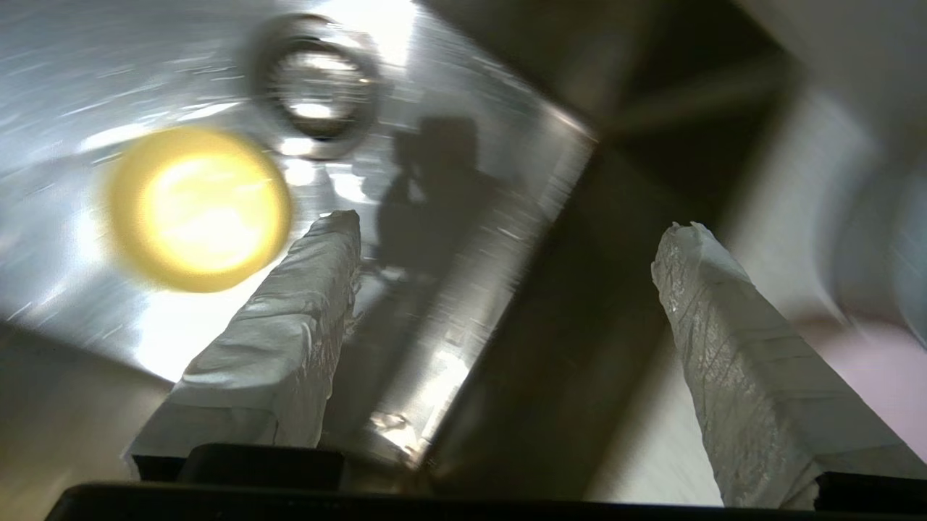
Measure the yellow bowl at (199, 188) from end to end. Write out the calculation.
Physical size ~ 13.3 cm
Edges: (199, 126), (199, 292)
Size in pixels = 292 - 126 = 166 px
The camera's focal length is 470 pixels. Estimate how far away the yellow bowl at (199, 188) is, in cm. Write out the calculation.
Distance = focal length * physical size / size in pixels = 470 * 13.3 / 166 = 37.7 cm
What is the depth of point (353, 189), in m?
0.41
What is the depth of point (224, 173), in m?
0.38
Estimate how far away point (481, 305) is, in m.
0.44
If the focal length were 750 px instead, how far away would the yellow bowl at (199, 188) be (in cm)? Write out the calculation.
Distance = focal length * physical size / size in pixels = 750 * 13.3 / 166 = 60.1 cm
